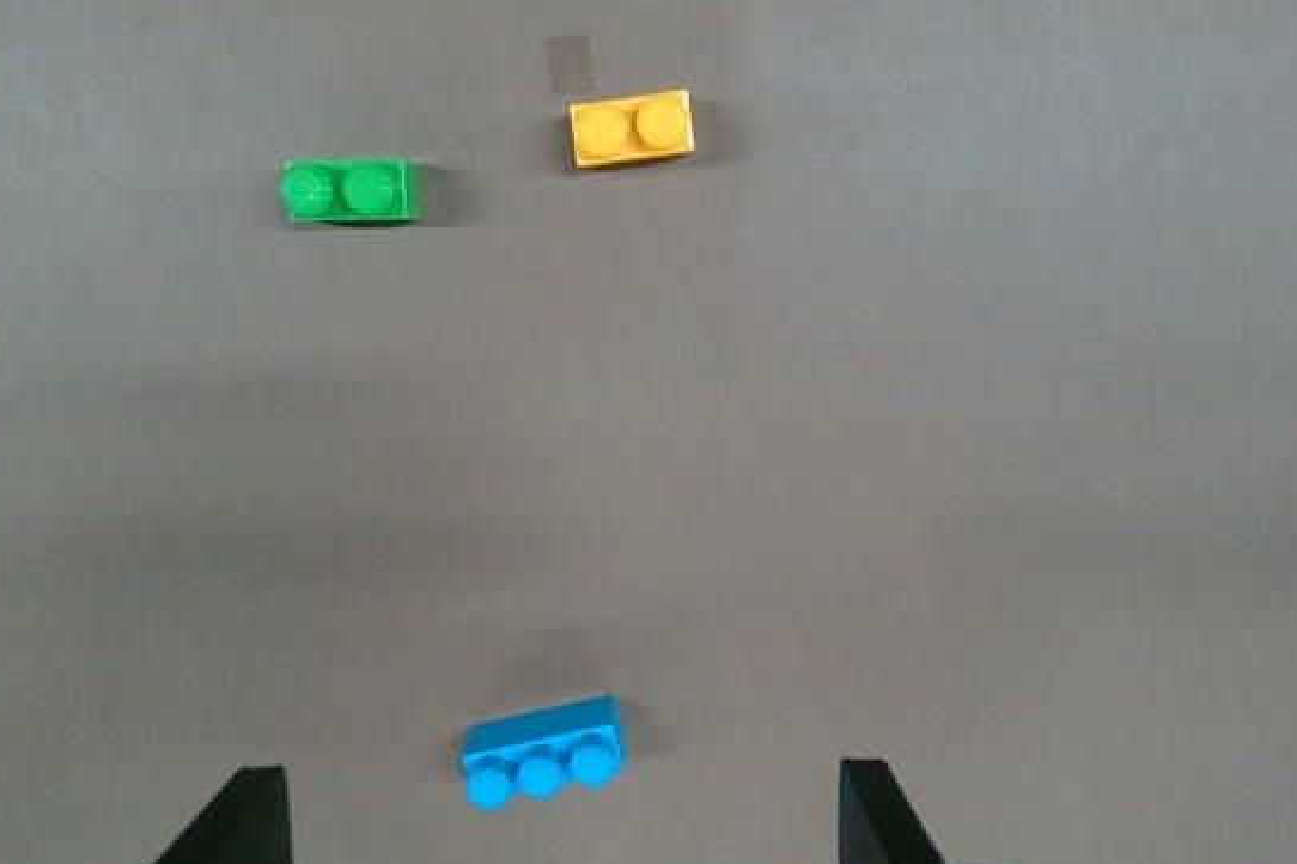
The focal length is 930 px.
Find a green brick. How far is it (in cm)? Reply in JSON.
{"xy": [319, 190], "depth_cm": 47.2}
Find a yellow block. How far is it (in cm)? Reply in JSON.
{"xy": [628, 130], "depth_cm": 48.6}
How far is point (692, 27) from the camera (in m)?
0.506
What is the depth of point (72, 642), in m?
0.579
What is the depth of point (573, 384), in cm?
54.6
